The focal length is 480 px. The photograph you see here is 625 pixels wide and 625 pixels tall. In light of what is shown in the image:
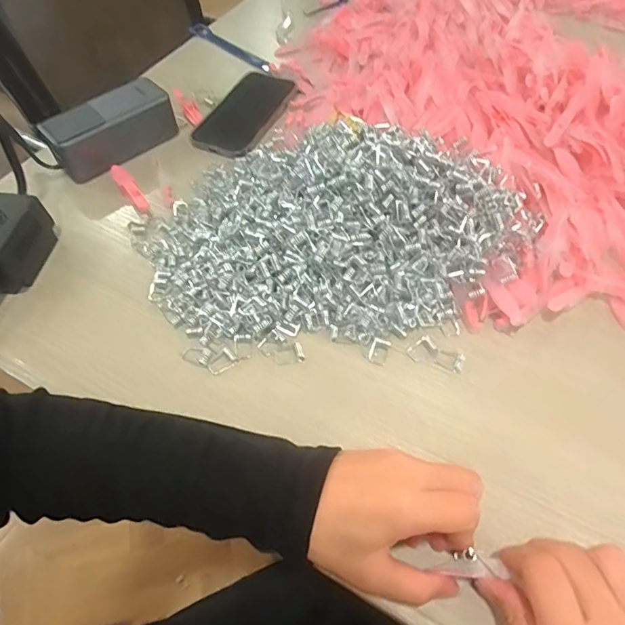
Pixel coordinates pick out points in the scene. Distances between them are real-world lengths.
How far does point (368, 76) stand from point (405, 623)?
0.536 meters

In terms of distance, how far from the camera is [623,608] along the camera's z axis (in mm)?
223

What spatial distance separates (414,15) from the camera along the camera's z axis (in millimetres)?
637

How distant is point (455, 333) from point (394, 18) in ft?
1.563

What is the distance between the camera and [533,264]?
0.401 m

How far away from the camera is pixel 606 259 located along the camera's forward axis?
424 mm

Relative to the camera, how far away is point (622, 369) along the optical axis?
37.1cm

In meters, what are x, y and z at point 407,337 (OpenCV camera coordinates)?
(0.077, 0.020, 0.388)

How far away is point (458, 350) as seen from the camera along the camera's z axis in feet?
1.253

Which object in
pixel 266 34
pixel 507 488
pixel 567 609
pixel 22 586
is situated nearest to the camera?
pixel 567 609

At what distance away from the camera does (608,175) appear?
1.458 feet

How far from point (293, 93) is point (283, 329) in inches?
12.47

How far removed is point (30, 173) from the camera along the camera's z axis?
50.4 centimetres

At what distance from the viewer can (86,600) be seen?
907 mm

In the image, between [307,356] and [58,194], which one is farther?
[58,194]

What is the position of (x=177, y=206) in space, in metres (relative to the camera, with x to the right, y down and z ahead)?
(-0.131, -0.103, 0.464)

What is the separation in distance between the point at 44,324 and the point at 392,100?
39.9 centimetres

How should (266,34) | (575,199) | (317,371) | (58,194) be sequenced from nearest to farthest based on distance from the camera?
(317,371)
(575,199)
(58,194)
(266,34)

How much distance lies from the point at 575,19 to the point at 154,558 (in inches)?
44.96

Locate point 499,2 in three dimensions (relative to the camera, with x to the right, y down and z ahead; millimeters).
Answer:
(267, -443, 682)

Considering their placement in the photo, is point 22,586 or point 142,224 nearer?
point 142,224

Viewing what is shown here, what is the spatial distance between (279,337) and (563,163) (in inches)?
12.66

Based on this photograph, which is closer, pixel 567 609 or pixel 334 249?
pixel 567 609
